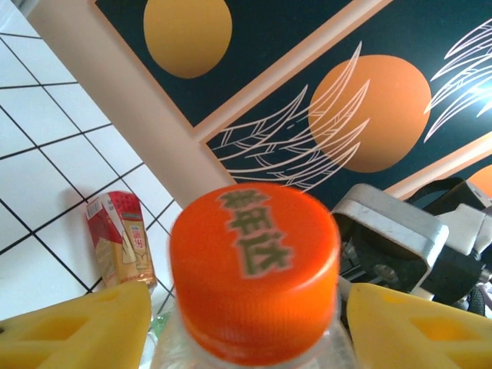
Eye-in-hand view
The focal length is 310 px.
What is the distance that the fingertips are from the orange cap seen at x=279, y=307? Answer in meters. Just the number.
0.041

